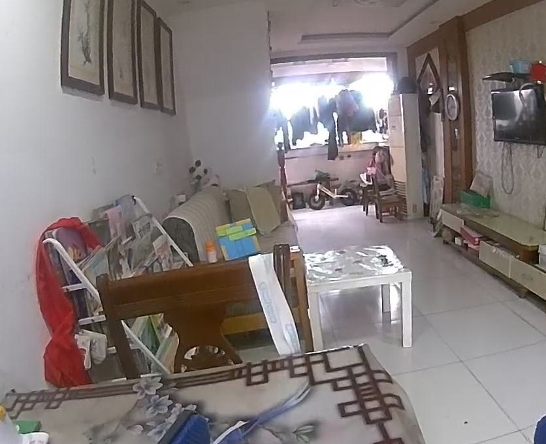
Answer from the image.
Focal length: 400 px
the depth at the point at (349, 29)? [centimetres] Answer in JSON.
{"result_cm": 433.2}
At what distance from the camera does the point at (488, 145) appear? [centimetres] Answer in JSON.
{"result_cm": 335.1}
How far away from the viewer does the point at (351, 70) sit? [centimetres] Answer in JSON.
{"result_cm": 553.9}
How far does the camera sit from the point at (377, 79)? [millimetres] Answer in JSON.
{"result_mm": 5531}
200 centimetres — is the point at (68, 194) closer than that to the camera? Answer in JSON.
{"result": true}
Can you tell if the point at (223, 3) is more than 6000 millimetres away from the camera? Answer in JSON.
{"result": false}
